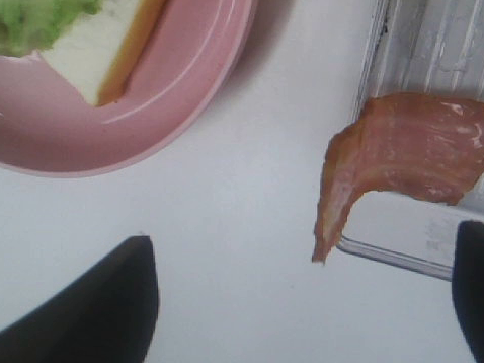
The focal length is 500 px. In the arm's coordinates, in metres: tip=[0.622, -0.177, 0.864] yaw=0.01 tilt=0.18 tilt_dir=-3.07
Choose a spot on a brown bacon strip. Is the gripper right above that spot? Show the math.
Brown bacon strip: pixel (424, 147)
Spot straight below the gripper: (314, 194)
Offset right in the image ≈ 0.040 m
Offset up in the image ≈ -0.011 m (measured parallel to the ground, though from here the point appears above the landing spot)
Image right, in the arm's axes = (cos(yaw), sin(yaw)) = (cos(0.01), sin(0.01)) = (1.000, 0.010)
Image up, in the arm's axes = (-sin(yaw), cos(yaw)) = (-0.010, 1.000)
Move = offset right × image right + offset up × image up = 0.040 × (1.000, 0.010) + (-0.011) × (-0.010, 1.000) = (0.040, -0.011) m
Goal = tip + move = (0.622, -0.177) + (0.040, -0.011) = (0.662, -0.188) m
Distance to move = √(0.040² + (-0.011)²) = 0.041 m
Lined up (within 0.02 m)? 0.041 ≥ 0.02, so no
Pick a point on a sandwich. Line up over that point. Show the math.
Sandwich: pixel (80, 2)
Spot straight below the gripper: (314, 194)
Offset right in the image ≈ -0.108 m
Offset up in the image ≈ 0.044 m
Image right, in the arm's axes = (cos(yaw), sin(yaw)) = (cos(0.01), sin(0.01)) = (1.000, 0.010)
Image up, in the arm's axes = (-sin(yaw), cos(yaw)) = (-0.010, 1.000)
Move = offset right × image right + offset up × image up = -0.108 × (1.000, 0.010) + 0.044 × (-0.010, 1.000) = (-0.108, 0.043) m
Goal = tip + move = (0.622, -0.177) + (-0.108, 0.043) = (0.514, -0.134) m
Distance to move = √((-0.108)² + 0.043²) = 0.116 m
Lined up before moving (within 0.02 m)? 0.116 ≥ 0.02, so no
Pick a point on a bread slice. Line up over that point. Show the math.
Bread slice: pixel (96, 55)
Spot straight below the gripper: (314, 194)
Offset right in the image ≈ -0.105 m
Offset up in the image ≈ 0.022 m
Image right, in the arm's axes = (cos(yaw), sin(yaw)) = (cos(0.01), sin(0.01)) = (1.000, 0.010)
Image up, in the arm's axes = (-sin(yaw), cos(yaw)) = (-0.010, 1.000)
Move = offset right × image right + offset up × image up = -0.105 × (1.000, 0.010) + 0.022 × (-0.010, 1.000) = (-0.105, 0.021) m
Goal = tip + move = (0.622, -0.177) + (-0.105, 0.021) = (0.517, -0.156) m
Distance to move = √((-0.105)² + 0.021²) = 0.107 m
Lined up before moving (within 0.02 m)? 0.107 ≥ 0.02, so no
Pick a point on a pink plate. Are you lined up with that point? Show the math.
Pink plate: pixel (33, 126)
Spot straight below the gripper: (314, 194)
Offset right in the image ≈ -0.149 m
Offset up in the image ≈ -0.019 m (measured parallel to the ground, though from here the point appears above the landing spot)
Image right, in the arm's axes = (cos(yaw), sin(yaw)) = (cos(0.01), sin(0.01)) = (1.000, 0.010)
Image up, in the arm's axes = (-sin(yaw), cos(yaw)) = (-0.010, 1.000)
Move = offset right × image right + offset up × image up = -0.149 × (1.000, 0.010) + (-0.019) × (-0.010, 1.000) = (-0.149, -0.020) m
Goal = tip + move = (0.622, -0.177) + (-0.149, -0.020) = (0.473, -0.197) m
Distance to move = √((-0.149)² + (-0.020)²) = 0.150 m
Lined up (within 0.02 m)? 0.150 ≥ 0.02, so no
